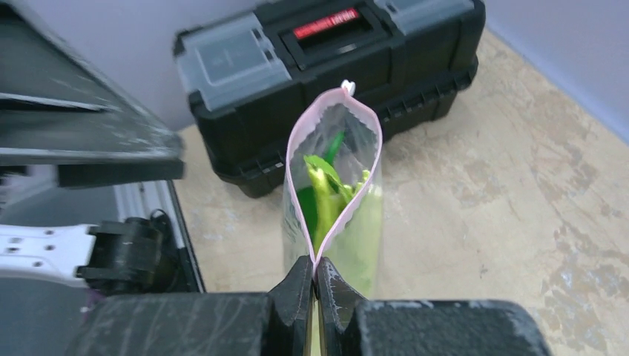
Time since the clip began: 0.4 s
How far is the spot at pixel (x=238, y=95) from me, looking through this camera in centimeters? Roughly is fine.
Answer:
I'd say 37cm.
what is distance of the point @ (x=323, y=193) to the camera
Measure in centimeters. Roughly is fine.
Answer:
I'd estimate 17cm.
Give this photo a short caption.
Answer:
Gripper at an open translucent bag
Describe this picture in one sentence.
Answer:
A dark gripper is at the bottom edge in front of an upright translucent bag with green and yellow-green items inside, with a black toolbox behind it on a worn beige surface.
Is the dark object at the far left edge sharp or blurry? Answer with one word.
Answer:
Blurry
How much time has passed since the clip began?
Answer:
0.4 s
Please compute the straight-line distance between the point @ (x=323, y=193) and the spot at pixel (x=382, y=83). Measure in centimeters. Roughly is fine.
Answer:
Around 30cm.
The spot at pixel (x=228, y=266): less than 20cm from camera?
Answer:
no
